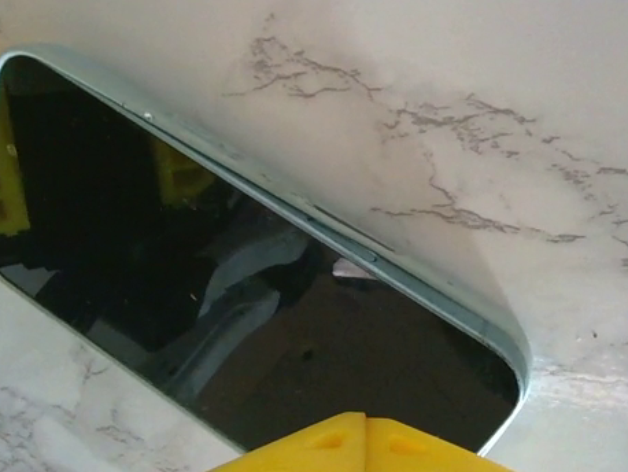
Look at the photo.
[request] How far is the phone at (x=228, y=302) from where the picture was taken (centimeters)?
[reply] 14.1 centimeters
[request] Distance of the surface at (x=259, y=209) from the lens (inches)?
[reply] 5.1 inches
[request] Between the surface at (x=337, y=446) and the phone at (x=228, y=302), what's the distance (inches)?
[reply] 2.7 inches
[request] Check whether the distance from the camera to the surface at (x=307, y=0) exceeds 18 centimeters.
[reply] Nope
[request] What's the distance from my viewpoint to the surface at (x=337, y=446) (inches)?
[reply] 3.1 inches
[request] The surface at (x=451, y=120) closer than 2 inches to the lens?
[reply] Nope
